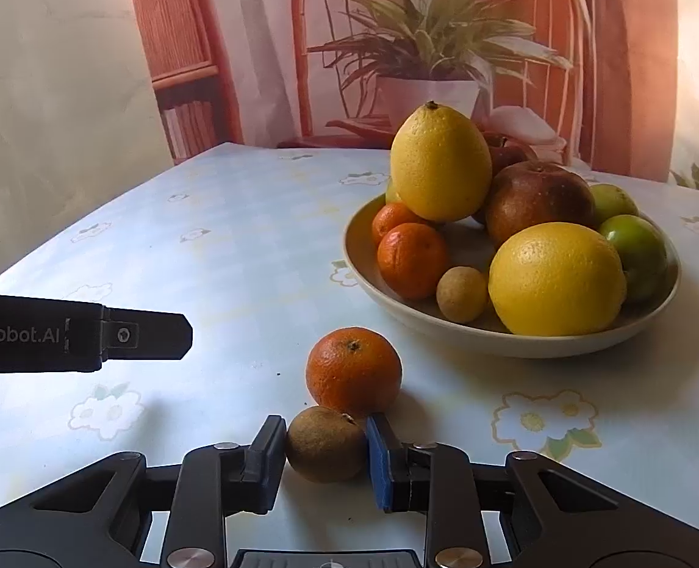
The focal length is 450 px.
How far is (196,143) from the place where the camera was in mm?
765

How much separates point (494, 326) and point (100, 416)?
0.647 ft

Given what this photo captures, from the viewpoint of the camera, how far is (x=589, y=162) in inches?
19.96

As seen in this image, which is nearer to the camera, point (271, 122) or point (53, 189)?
point (271, 122)

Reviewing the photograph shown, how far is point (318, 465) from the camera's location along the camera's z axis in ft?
0.396

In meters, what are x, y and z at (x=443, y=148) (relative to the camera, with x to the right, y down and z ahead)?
(0.046, -0.067, 0.215)

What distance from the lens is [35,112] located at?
77.6cm

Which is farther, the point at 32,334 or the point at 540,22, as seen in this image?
the point at 540,22

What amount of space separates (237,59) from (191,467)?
699 millimetres

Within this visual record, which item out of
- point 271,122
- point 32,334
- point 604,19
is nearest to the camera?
point 32,334

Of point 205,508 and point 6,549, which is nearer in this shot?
point 6,549

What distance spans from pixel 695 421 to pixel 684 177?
1.516ft

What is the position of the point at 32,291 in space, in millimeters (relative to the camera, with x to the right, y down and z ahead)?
(-271, 1, 322)

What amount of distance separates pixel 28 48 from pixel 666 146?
116.2 centimetres

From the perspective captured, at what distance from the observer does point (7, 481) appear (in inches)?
6.20

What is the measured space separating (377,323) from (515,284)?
7.8 cm

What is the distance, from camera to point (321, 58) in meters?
0.595

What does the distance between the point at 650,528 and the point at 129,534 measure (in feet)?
0.294

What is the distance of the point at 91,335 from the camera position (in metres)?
0.111

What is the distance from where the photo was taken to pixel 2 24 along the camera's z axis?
0.645 meters

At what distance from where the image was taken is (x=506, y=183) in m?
0.222

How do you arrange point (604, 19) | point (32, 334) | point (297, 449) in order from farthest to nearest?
point (604, 19)
point (297, 449)
point (32, 334)

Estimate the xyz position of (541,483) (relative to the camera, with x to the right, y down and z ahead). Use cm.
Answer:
(3.7, 3.6, 7.4)
